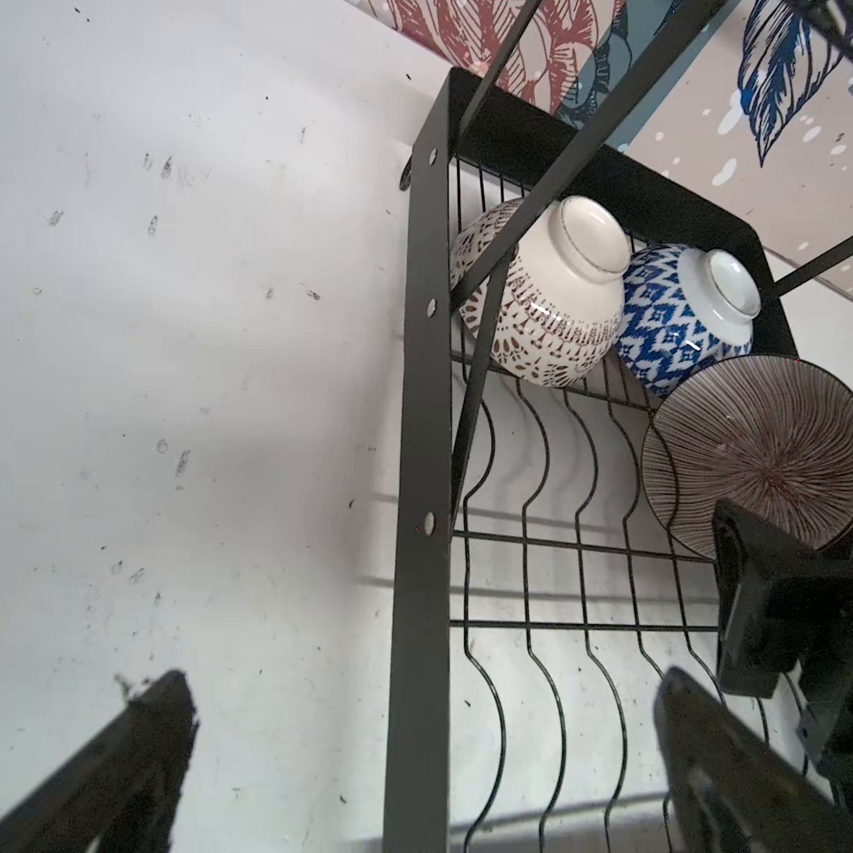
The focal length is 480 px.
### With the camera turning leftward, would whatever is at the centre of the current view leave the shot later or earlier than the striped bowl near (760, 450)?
Later.

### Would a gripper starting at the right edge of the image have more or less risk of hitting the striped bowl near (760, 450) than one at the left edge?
More.

